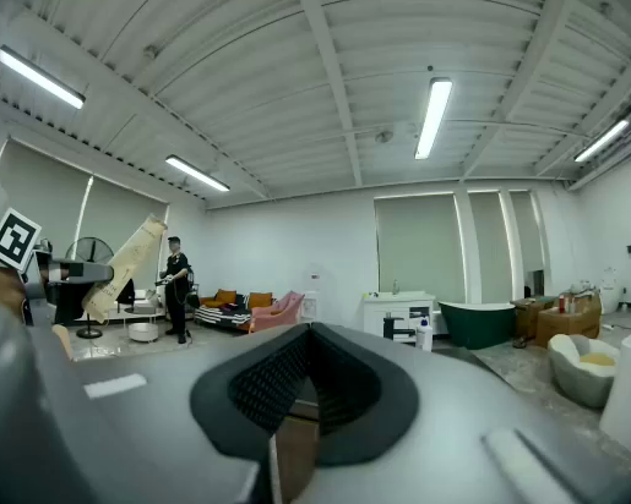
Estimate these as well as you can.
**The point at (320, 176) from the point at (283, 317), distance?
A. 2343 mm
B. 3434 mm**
A. 2343 mm

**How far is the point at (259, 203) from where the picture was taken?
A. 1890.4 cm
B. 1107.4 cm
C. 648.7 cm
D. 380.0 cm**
D. 380.0 cm

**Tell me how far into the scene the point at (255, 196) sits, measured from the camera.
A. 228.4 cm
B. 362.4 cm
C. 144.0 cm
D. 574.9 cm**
B. 362.4 cm

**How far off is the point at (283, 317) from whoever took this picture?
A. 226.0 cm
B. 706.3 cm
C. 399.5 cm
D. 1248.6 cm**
A. 226.0 cm

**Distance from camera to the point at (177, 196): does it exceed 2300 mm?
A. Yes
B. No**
A. Yes

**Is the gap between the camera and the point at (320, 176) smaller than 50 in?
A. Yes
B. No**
B. No

